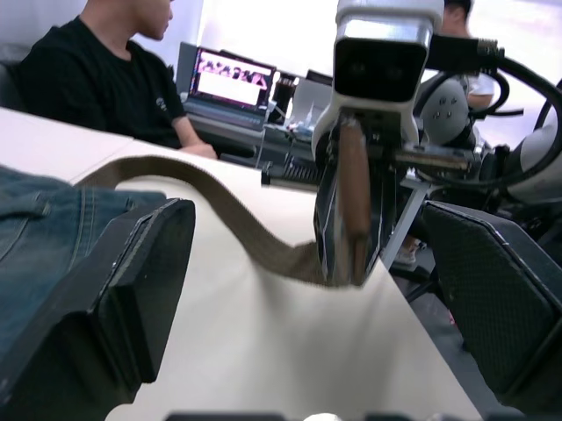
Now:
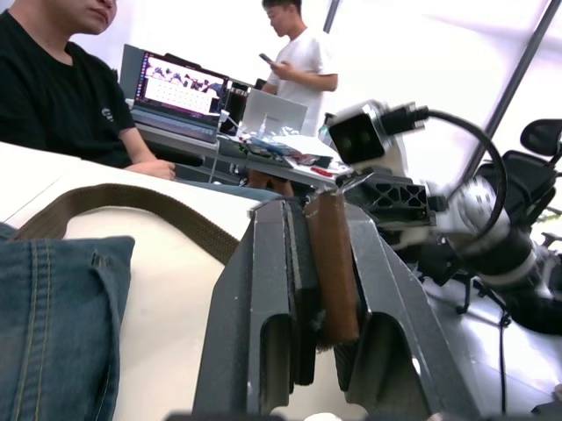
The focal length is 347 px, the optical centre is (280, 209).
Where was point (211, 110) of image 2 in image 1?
[259, 101]
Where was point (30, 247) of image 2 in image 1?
[80, 192]
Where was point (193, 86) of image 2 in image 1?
[241, 78]
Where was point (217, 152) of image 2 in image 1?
[262, 139]
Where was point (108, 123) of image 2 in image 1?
[162, 112]
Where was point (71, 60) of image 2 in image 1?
[130, 56]
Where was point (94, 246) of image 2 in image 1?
[129, 194]
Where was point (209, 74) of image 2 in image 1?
[257, 66]
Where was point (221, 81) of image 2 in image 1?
[269, 72]
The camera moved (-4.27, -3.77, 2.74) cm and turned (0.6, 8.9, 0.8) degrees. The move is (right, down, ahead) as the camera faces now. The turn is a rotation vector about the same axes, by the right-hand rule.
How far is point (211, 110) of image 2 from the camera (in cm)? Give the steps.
Match in image 1: (259, 101)
Lens distortion: small
Without the rotation = (259, 101) rotated by (-0.6, -8.9, -0.8) degrees = (203, 103)
Shift in x = 203 - 211 = -8 px, too small to triangulate
Estimated depth: about 141.1 cm
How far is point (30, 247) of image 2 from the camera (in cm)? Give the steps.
Match in image 1: (80, 192)
Lens distortion: small
Without the rotation = (80, 192) rotated by (-0.6, -8.9, -0.8) degrees = (0, 197)
Shift in y = 197 - 247 = -50 px
Pixels from centre = 197 - 209 = -12 px
Depth = (focal length * move down - pixels from centre * move ahead) / shift = (347 * (-3.77) - (-12) * 2.74) / (-50) = (-1308.19 - (-32.88)) / (-50) = -1275.31 / (-50) = 25.5 cm
